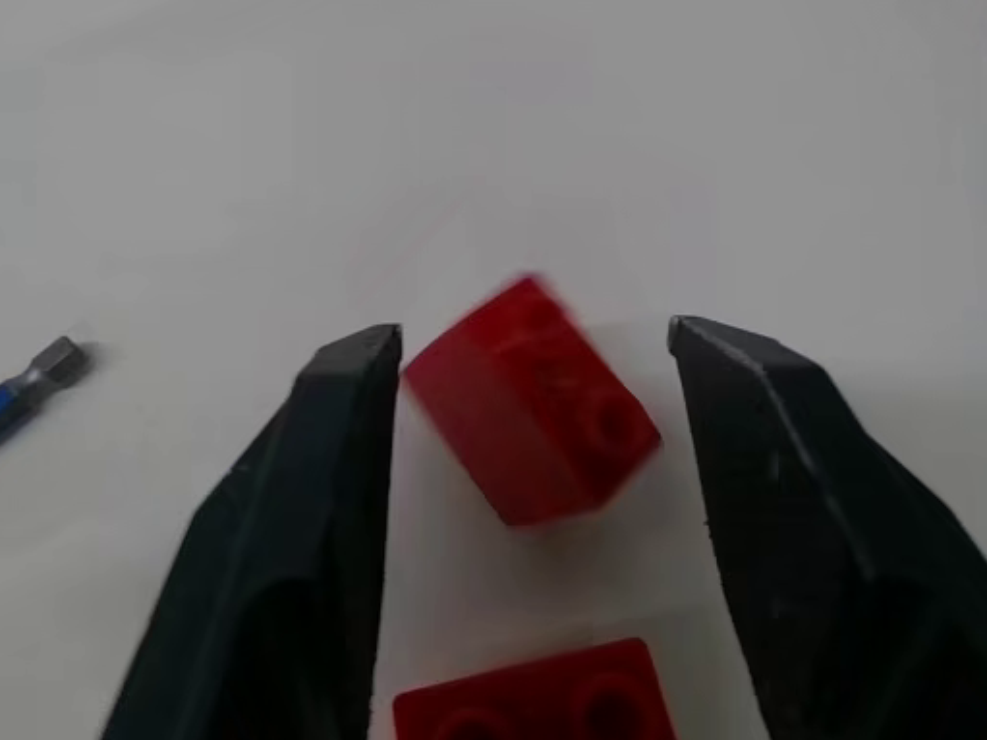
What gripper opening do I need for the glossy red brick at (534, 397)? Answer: Approximately 0.025 m
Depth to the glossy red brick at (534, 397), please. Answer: Approximately 0.096 m
